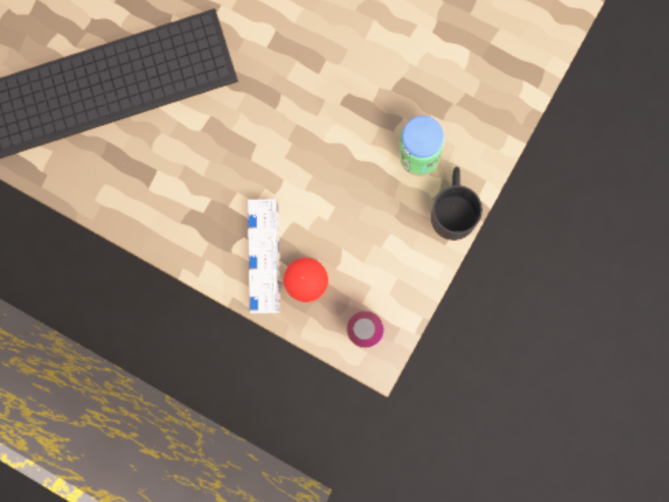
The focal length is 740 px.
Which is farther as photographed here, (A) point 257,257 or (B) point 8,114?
(B) point 8,114

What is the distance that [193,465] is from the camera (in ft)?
4.562

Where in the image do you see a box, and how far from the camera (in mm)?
(264,256), 1171 mm

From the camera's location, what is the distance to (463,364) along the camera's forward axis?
178.3 centimetres

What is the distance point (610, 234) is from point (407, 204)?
81.7 centimetres

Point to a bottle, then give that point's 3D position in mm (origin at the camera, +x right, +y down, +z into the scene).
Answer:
[365, 328], at (46, 112, 1052)

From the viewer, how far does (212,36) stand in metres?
1.246

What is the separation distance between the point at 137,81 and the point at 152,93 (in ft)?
0.105

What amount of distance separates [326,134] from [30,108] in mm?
493

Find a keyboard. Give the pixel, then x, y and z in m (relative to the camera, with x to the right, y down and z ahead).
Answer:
(103,85), at (-0.383, -0.274, 1.250)

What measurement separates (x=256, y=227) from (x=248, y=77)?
265mm

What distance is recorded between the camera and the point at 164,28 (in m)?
1.257

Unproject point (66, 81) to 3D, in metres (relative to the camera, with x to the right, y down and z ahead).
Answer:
(-0.445, -0.282, 1.256)

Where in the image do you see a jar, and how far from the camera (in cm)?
[422,145], 108.0 cm

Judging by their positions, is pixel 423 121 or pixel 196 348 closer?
pixel 423 121

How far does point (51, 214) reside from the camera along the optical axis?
1.909 meters

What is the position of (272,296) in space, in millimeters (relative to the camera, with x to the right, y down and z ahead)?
(-96, 71, 1162)

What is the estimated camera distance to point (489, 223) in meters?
1.820

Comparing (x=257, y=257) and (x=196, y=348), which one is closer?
(x=257, y=257)

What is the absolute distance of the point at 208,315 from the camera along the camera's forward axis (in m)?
1.847

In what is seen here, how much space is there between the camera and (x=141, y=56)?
4.115ft
